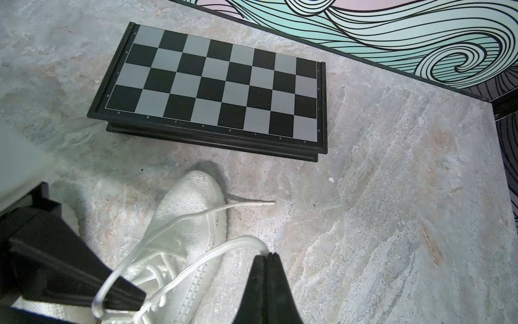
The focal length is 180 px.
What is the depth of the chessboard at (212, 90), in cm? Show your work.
Actual size ≈ 32.2 cm
Edge pixels: (105, 74), (325, 108)
Size in pixels = √((325 − 105)² + (108 − 74)²) = 223 px
Distance = focal length × actual size / size in pixels = 180 × 32.2 / 223 = 26.0 cm
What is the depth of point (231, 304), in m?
0.23
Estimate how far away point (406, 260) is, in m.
0.27
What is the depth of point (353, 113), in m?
0.33
